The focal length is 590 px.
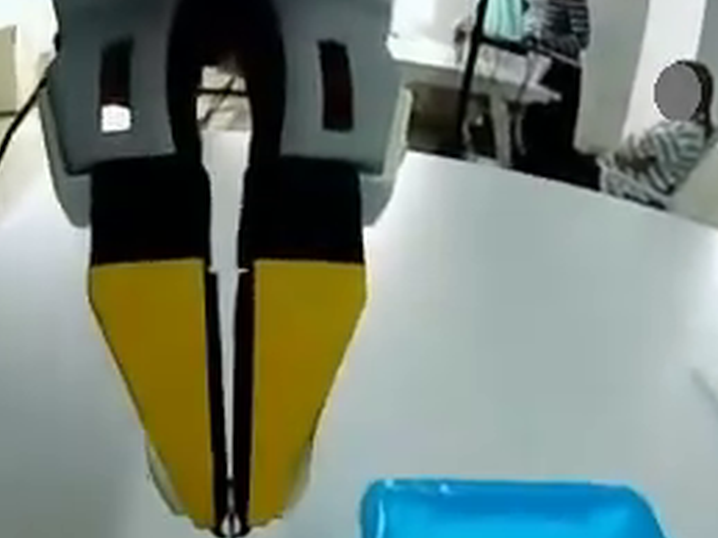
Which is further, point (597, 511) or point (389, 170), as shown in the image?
point (597, 511)

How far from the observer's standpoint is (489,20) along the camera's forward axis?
179.7 centimetres

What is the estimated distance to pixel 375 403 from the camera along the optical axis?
0.31 meters

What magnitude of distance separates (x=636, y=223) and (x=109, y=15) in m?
0.78

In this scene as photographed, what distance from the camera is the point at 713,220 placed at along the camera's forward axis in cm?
360.2

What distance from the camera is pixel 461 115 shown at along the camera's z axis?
201.1cm

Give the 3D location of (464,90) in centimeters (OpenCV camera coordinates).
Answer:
(37.2, -61.7, 192.9)

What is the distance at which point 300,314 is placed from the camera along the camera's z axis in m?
0.10

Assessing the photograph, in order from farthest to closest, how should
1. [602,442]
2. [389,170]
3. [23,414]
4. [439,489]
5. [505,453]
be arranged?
[602,442]
[505,453]
[23,414]
[439,489]
[389,170]

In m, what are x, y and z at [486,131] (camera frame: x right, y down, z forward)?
(0.554, -0.597, 2.438)

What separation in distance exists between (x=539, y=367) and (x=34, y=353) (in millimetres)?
313

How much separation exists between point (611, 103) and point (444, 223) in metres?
4.08

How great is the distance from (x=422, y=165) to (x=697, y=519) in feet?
1.82

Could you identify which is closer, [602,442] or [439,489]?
[439,489]

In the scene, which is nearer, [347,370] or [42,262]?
[347,370]

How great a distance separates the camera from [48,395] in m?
0.26

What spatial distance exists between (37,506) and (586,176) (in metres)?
2.26

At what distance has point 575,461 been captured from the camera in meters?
0.30

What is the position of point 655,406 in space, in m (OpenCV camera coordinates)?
(0.209, 0.082, 0.363)

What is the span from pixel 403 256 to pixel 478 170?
351 mm

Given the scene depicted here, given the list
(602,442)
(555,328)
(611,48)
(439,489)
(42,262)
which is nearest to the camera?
(439,489)

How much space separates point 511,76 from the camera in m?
2.10

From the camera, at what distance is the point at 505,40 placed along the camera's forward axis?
1770mm
